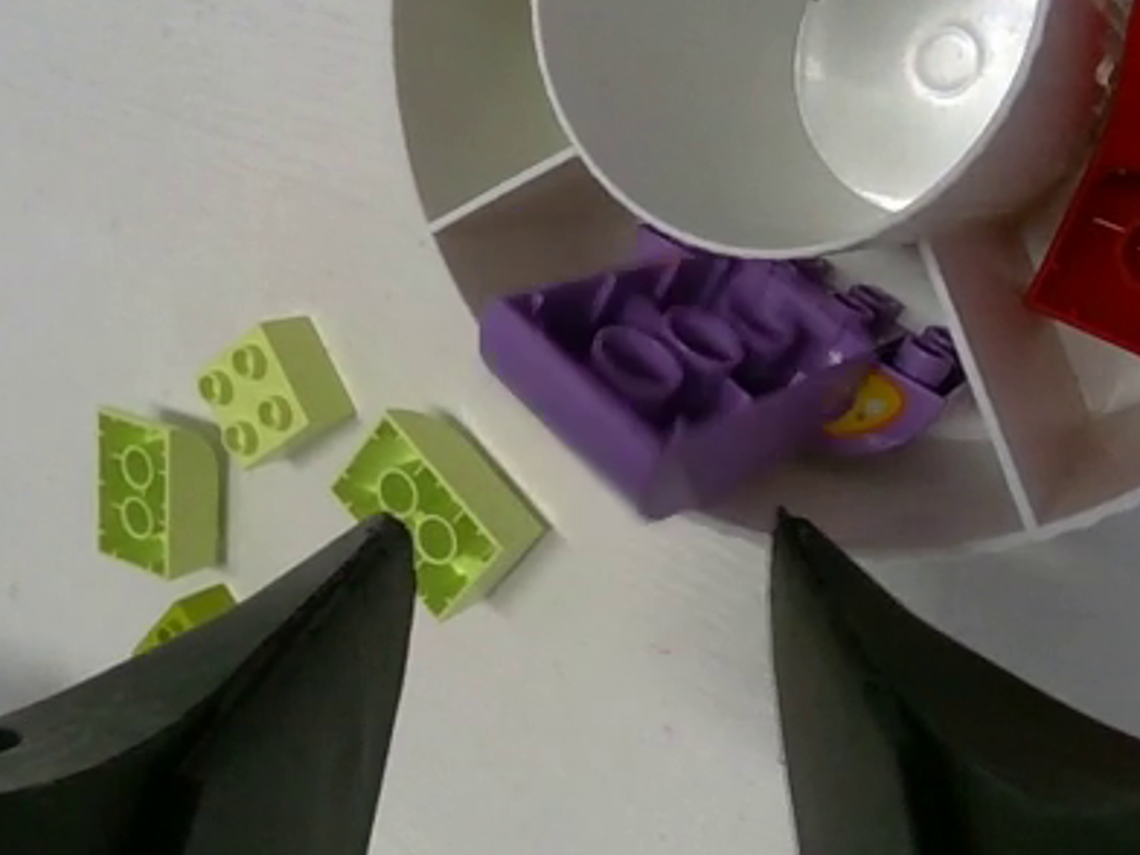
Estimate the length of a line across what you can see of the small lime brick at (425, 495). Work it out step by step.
Actual size ≈ 5.0 cm
Opposite edges: (372, 435), (499, 579)
Size in the image = √((499 - 372)² + (579 - 435)²) = 192 px
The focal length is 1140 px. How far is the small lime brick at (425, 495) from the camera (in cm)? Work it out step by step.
Distance from the camera = focal length · actual size / size in the image = 1140 · 5.0 / 192 = 29.7 cm
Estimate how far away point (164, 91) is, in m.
0.336
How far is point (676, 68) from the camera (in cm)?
16.4
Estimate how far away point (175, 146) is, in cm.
33.8
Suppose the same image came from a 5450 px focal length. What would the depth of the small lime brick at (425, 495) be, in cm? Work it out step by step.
Distance from the camera = focal length · actual size / size in the image = 5450 · 5.0 / 192 = 141.9 cm
